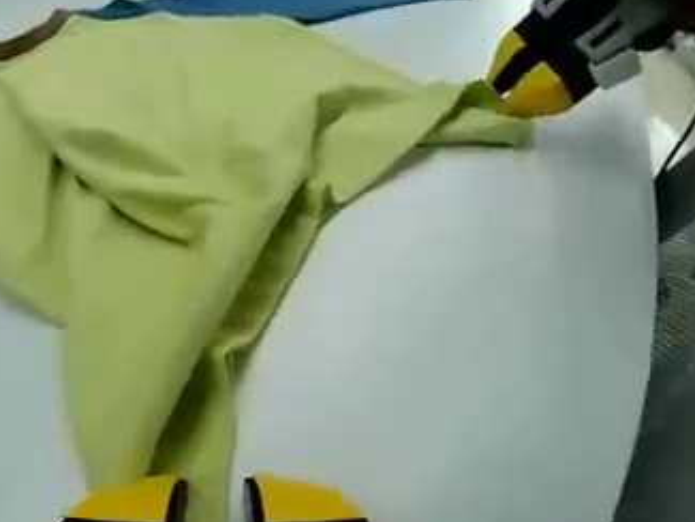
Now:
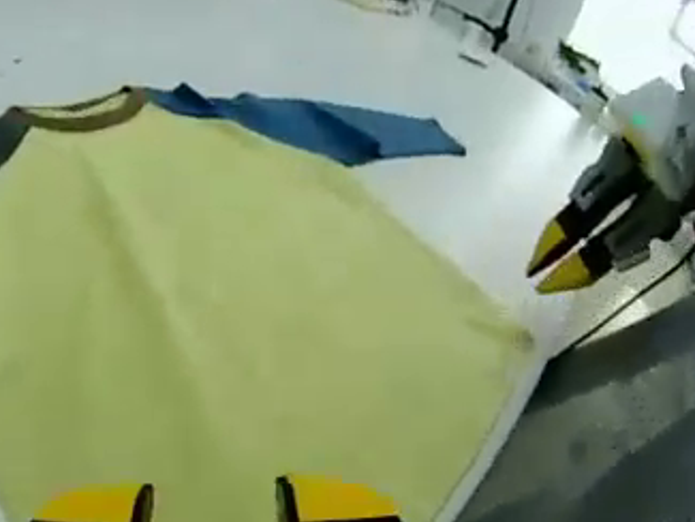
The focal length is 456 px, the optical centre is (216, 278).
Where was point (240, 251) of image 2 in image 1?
[254, 145]
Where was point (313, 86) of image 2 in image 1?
out of view
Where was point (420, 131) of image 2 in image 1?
out of view
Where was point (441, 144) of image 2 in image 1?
out of view
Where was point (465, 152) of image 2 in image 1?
out of view
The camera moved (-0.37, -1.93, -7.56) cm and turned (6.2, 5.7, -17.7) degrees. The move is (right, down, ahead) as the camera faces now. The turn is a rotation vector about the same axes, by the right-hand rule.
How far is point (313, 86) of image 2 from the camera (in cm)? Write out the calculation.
In image 1: out of view, so can't triangulate
Depth by eye: about 56.2 cm
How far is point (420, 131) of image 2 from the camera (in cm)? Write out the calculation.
In image 1: out of view, so can't triangulate
Depth by eye: about 53.9 cm
